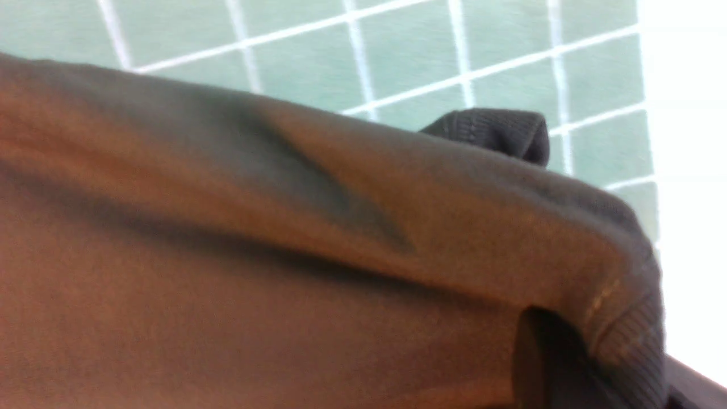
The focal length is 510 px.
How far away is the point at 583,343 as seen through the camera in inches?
3.75

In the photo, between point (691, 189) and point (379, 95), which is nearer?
point (379, 95)

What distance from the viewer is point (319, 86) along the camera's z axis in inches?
8.75

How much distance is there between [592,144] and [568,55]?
47mm

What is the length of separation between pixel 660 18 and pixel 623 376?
0.756ft

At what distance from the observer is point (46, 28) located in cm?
19.1

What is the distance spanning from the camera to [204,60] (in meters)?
0.208

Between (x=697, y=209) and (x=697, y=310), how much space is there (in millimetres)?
63

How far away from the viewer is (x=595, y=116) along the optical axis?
0.260 metres

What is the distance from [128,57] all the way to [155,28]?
0.051 ft

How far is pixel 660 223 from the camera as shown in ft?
0.934

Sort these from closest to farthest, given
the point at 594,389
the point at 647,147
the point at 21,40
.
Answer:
1. the point at 594,389
2. the point at 21,40
3. the point at 647,147

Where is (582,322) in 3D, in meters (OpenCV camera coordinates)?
(0.042, 0.022, 0.103)

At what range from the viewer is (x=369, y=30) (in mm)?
221

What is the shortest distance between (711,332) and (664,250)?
6.9 centimetres

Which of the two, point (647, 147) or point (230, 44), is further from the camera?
point (647, 147)

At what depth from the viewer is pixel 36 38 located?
191 millimetres

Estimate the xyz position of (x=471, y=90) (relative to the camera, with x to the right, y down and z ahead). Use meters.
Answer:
(0.045, -0.058, 0.240)

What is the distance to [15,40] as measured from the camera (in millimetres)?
190

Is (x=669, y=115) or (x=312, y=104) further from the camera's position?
(x=669, y=115)

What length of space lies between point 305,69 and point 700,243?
9.41 inches

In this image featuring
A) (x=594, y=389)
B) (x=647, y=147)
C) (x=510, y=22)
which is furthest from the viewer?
(x=647, y=147)

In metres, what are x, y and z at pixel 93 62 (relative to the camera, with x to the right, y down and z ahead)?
(-0.107, -0.058, 0.198)
